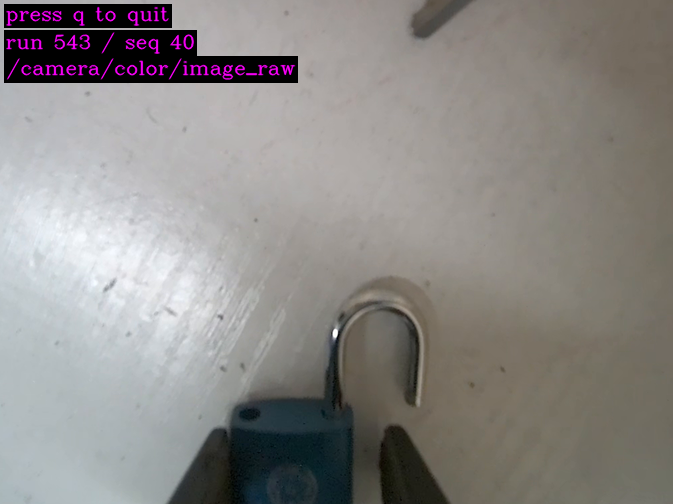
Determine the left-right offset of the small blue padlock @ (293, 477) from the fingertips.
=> 0.2 centimeters to the left
